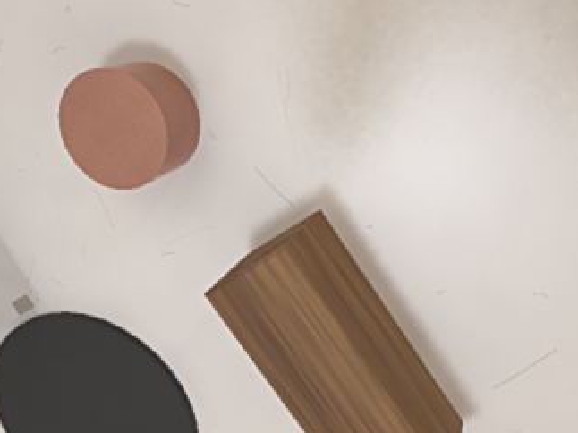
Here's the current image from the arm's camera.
[request] Does the coaster @ (95,410) appear closer to the camera than the block @ (342,367) in this picture? (yes/no)
[reply] no
[request] Give me the range from the camera to the cylinder @ (129,124). [cm]
[reply] 20.3 cm
[request] Taking 40 cm as the threshold, is the spot at pixel (85,296) beyond it from the camera? (yes/no)
[reply] no
[request] Could you tell me how far apart the coaster @ (95,410) and the block @ (342,367) really are? [cm]
[reply] 13.8 cm
[request] If I'm looking through this camera, how far away is the spot at pixel (314,65)? [cm]
[reply] 20.0 cm
[request] What's the range from the camera to the spot at pixel (342,59)? [cm]
[reply] 19.6 cm
